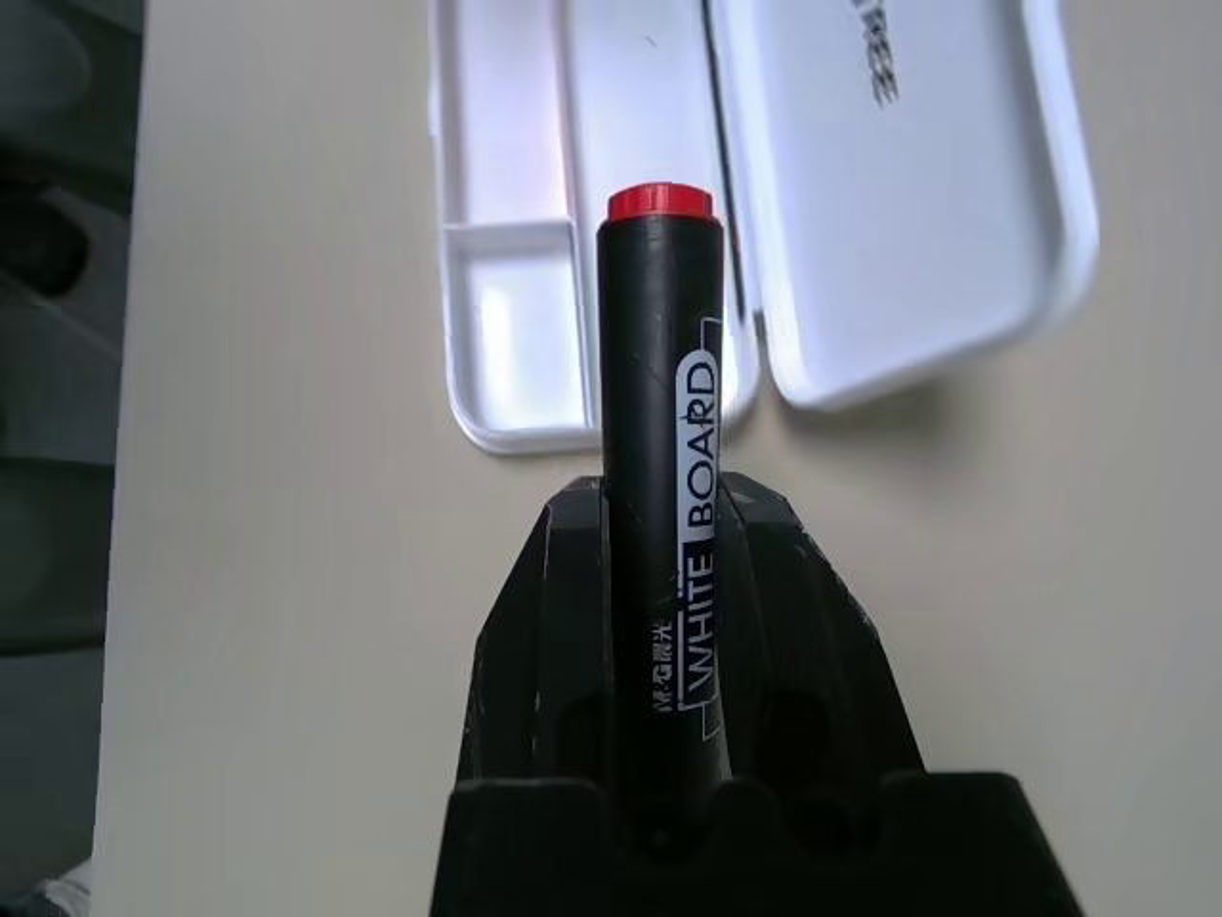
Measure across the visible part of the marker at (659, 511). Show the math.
Physical size ~ 1.5 cm
Edges: (610, 511), (715, 511)
Size in the image = 715 - 610 = 105 px
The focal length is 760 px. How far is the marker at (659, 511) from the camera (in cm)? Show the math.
Distance from the camera = focal length * physical size / size in the image = 760 * 1.5 / 105 = 10.9 cm
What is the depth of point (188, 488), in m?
0.205
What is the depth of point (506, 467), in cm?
20.8
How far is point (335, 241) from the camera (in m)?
0.219
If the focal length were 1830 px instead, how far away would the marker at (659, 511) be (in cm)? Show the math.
Distance from the camera = focal length * physical size / size in the image = 1830 * 1.5 / 105 = 26.1 cm
